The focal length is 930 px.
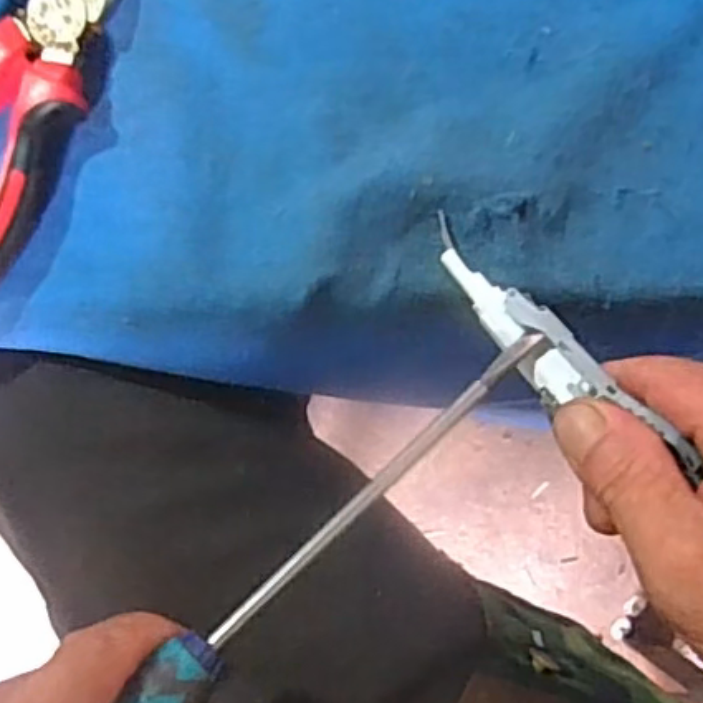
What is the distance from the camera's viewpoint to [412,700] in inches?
13.53

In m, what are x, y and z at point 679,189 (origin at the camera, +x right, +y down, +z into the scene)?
(0.108, -0.052, 0.323)

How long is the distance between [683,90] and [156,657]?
0.249 m

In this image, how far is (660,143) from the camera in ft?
1.065

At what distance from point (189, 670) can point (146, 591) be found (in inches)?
3.53

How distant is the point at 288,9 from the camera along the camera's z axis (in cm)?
34.1

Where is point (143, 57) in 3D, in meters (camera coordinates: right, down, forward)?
(-0.075, -0.104, 0.342)

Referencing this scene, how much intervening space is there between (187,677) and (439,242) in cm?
16.6

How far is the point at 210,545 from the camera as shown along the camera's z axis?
1.176ft

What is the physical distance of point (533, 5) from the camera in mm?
334

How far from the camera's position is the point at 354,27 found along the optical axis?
339 millimetres

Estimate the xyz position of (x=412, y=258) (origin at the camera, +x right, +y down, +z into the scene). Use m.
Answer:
(0.020, -0.031, 0.328)

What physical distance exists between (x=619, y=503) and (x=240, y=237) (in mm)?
155

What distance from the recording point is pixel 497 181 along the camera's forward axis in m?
0.320

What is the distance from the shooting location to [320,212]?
0.329 m

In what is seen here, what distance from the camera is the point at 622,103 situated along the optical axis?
1.071 feet
